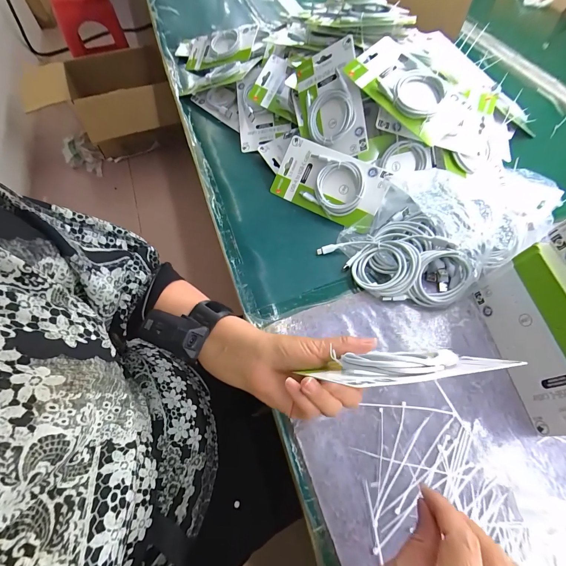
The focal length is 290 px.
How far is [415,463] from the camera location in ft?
0.983

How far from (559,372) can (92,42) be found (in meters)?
2.745

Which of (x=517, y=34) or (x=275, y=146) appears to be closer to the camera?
(x=275, y=146)

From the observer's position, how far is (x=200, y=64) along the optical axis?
68.6cm

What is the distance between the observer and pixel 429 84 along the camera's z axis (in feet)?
1.383

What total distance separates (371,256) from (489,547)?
1.039ft

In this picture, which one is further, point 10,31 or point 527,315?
point 10,31

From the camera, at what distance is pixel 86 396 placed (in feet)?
0.656

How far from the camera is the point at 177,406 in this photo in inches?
14.38

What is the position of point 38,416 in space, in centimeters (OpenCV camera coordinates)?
(-14.8, 8.1, 17.4)

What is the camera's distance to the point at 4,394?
6.49 inches

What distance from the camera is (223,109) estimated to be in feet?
1.957

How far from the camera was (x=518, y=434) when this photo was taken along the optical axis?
0.317 metres

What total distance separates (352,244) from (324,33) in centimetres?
37.9

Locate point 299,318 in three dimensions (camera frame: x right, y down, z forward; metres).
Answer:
(0.022, 0.047, 0.383)

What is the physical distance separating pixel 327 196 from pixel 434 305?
9.05 inches

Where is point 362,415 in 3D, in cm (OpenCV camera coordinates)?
(9.0, 14.9, 32.3)

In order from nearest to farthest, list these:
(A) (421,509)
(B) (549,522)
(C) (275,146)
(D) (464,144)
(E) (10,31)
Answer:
1. (A) (421,509)
2. (B) (549,522)
3. (D) (464,144)
4. (C) (275,146)
5. (E) (10,31)

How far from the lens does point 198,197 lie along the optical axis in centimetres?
169.5

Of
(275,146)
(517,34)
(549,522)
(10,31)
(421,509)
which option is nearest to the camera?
(421,509)

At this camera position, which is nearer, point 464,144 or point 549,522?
point 549,522

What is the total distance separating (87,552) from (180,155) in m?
1.715

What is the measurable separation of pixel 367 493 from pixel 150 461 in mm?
216
